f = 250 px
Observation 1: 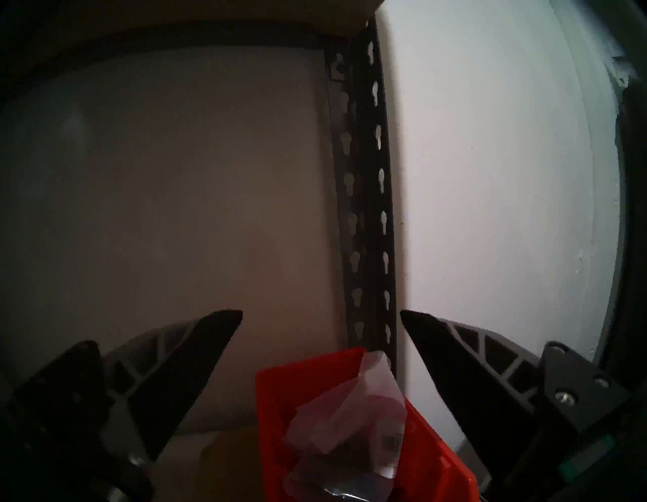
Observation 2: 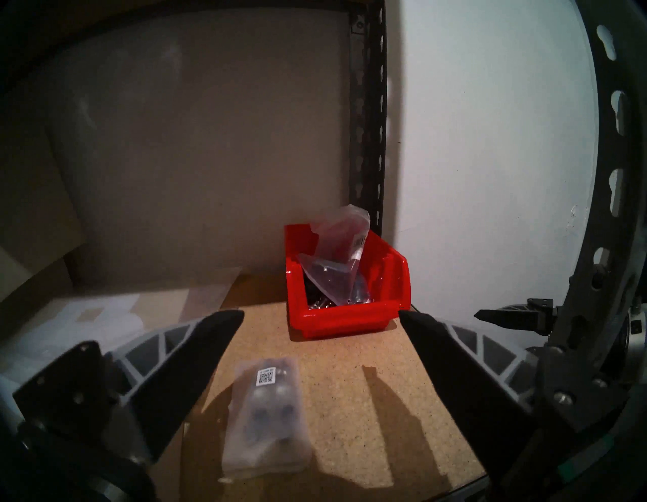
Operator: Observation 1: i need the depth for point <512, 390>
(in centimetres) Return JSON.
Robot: {"result_cm": 5.4}
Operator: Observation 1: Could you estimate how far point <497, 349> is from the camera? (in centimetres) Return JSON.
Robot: {"result_cm": 7.1}
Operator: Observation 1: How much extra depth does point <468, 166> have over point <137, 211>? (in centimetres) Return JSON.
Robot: {"result_cm": 10.4}
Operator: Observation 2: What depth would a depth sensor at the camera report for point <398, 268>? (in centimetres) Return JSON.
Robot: {"result_cm": 21.6}
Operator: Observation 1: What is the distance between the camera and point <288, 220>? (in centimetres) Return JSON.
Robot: {"result_cm": 23.4}
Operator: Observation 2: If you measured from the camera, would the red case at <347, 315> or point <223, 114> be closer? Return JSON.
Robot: {"result": "red case at <347, 315>"}
